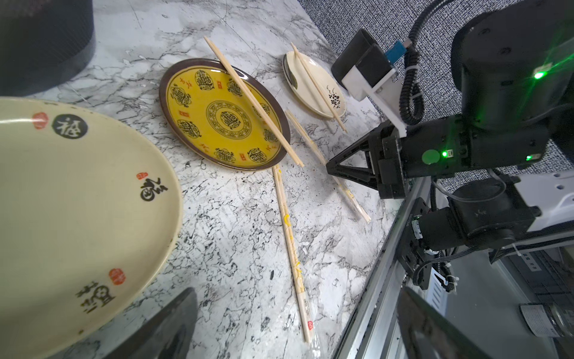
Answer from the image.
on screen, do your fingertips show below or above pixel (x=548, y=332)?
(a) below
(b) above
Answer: (b) above
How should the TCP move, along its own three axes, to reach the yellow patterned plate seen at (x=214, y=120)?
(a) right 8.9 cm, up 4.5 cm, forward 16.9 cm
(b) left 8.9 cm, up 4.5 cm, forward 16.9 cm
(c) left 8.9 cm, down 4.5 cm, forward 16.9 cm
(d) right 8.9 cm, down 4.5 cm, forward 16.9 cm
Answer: (b) left 8.9 cm, up 4.5 cm, forward 16.9 cm
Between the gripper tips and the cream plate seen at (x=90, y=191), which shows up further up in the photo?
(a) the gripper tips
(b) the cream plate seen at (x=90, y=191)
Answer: (b) the cream plate seen at (x=90, y=191)
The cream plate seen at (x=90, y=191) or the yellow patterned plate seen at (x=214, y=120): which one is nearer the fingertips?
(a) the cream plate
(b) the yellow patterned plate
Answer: (a) the cream plate
